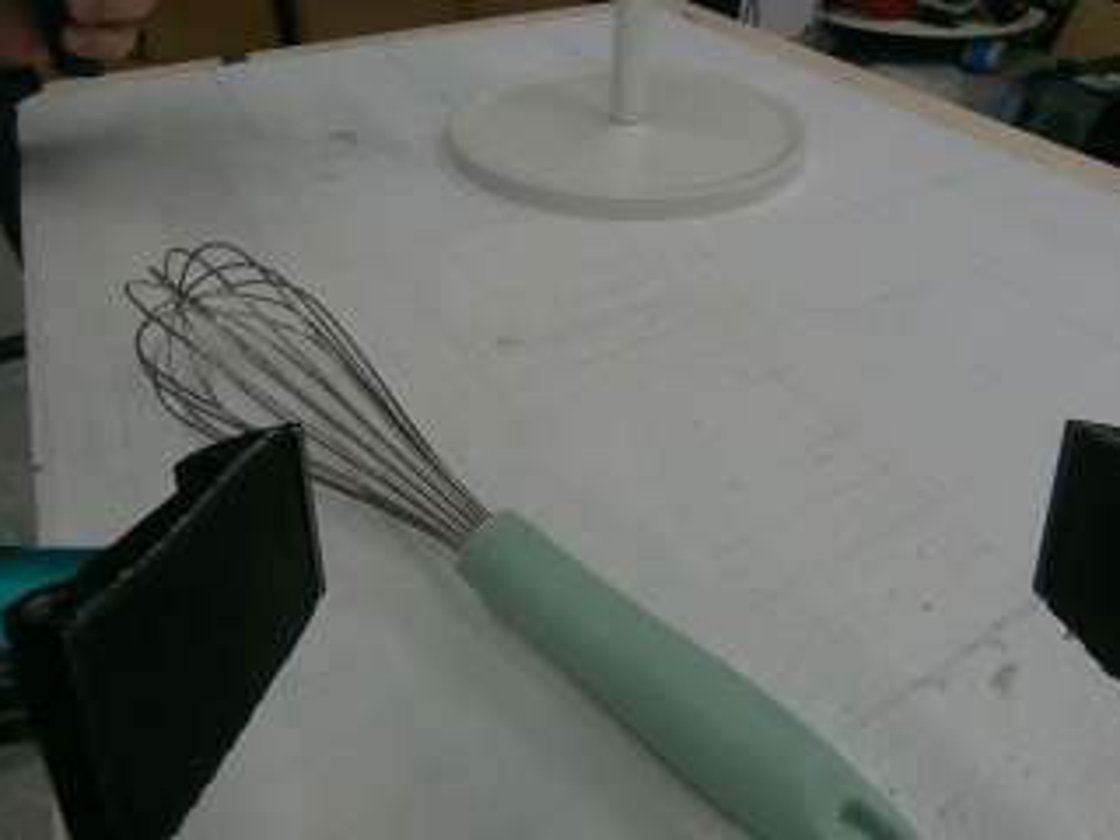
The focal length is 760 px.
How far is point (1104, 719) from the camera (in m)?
0.185
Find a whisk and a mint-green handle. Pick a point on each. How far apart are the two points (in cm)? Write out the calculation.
Whisk: pixel (253, 358), depth ~ 29.1 cm
Mint-green handle: pixel (747, 754), depth ~ 15.6 cm
Gap in the image plane ~ 18.6 cm
Depth gap = 29.1 - 15.6 = 13.5 cm
Distance = sqrt(gap in the image plane**2 + depth gap**2) = sqrt(18.6**2 + 13.5**2) = 23.0 cm
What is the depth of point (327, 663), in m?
0.196
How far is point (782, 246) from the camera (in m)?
0.358
